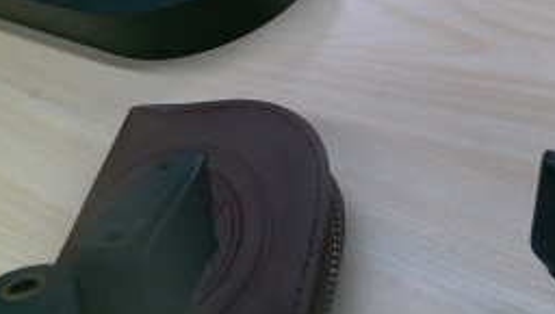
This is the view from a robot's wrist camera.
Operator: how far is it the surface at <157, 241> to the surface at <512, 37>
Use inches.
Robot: 6.7
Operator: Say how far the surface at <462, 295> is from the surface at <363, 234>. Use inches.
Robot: 1.5
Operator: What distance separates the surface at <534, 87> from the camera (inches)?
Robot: 6.6
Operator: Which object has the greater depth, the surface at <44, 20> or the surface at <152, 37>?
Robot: surface at <44, 20>
